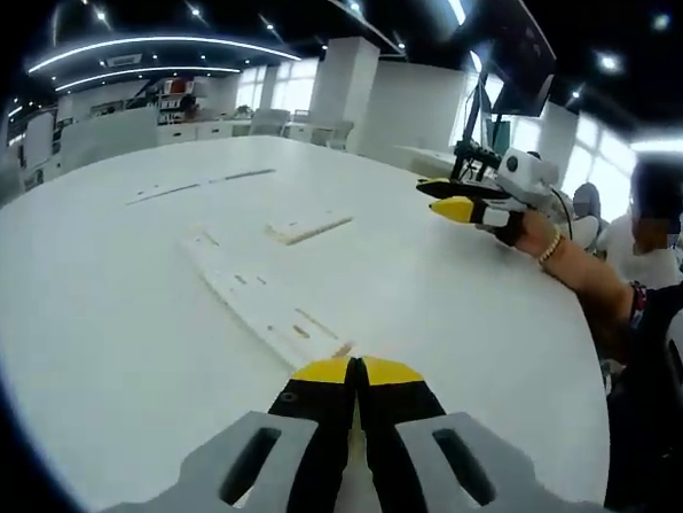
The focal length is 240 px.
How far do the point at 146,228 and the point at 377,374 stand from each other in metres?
0.263

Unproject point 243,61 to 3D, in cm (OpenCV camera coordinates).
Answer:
(-249.0, -475.7, 413.1)

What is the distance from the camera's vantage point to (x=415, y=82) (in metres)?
3.680

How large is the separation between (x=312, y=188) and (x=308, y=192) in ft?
0.068

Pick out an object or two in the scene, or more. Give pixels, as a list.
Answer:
- white table (114, 331)

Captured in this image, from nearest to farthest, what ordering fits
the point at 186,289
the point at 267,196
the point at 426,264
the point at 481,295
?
the point at 186,289 < the point at 481,295 < the point at 426,264 < the point at 267,196

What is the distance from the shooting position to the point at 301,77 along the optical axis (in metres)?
4.262

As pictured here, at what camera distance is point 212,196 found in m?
0.296

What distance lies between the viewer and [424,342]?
0.145 m

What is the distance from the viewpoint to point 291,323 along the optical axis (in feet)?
0.470

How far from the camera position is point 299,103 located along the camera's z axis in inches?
178.00

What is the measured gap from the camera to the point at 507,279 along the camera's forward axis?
0.791 ft

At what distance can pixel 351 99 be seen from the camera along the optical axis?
11.386 ft

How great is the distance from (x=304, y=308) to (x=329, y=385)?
7.6cm

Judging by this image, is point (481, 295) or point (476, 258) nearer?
point (481, 295)

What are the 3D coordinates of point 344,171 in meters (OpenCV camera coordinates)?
(0.006, -0.202, 0.554)

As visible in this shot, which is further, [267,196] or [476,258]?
[267,196]

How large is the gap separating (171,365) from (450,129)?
4.802 meters
